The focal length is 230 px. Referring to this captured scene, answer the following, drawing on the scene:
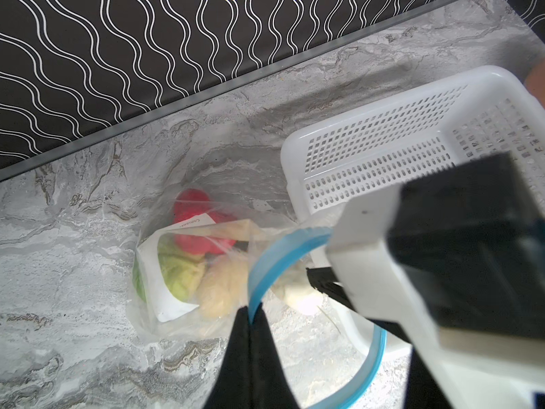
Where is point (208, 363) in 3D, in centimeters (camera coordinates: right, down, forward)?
(-9.4, 21.5, 33.7)

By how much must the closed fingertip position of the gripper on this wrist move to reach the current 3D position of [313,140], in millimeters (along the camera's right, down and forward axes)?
(65, -130, 223)

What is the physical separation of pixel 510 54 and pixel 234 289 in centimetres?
66.7

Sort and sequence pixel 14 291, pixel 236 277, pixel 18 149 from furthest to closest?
1. pixel 18 149
2. pixel 14 291
3. pixel 236 277

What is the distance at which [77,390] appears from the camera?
31.8 cm

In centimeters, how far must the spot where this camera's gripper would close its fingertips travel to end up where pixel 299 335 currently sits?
29.4

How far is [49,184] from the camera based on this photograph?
373mm

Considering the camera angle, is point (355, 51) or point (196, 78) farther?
point (355, 51)

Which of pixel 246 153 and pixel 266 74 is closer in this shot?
pixel 246 153

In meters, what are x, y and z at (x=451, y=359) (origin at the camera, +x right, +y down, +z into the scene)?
(0.047, 0.038, 0.068)

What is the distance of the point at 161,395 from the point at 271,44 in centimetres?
57.8

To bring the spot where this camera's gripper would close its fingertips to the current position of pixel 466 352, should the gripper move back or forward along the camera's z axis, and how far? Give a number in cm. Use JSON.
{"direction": "back", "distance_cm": 3.3}

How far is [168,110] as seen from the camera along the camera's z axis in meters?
0.431

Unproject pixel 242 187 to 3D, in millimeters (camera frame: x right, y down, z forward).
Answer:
(-55, -29, 393)

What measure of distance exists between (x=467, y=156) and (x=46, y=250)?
716mm

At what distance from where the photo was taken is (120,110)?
0.408m

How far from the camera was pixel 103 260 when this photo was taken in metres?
0.354

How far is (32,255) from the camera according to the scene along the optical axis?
1.142ft

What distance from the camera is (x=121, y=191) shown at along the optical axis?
37.8 centimetres

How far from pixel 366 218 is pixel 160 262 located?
11.01 inches

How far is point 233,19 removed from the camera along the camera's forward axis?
1.181ft

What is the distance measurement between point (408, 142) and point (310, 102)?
0.603 feet

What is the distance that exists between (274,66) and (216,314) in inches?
17.44

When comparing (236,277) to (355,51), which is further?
(355,51)

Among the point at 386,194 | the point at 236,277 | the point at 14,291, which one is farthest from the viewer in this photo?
the point at 14,291

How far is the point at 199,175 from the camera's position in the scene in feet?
1.289

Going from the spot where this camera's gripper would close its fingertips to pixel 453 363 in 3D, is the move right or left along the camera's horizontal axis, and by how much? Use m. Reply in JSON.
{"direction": "right", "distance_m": 0.057}
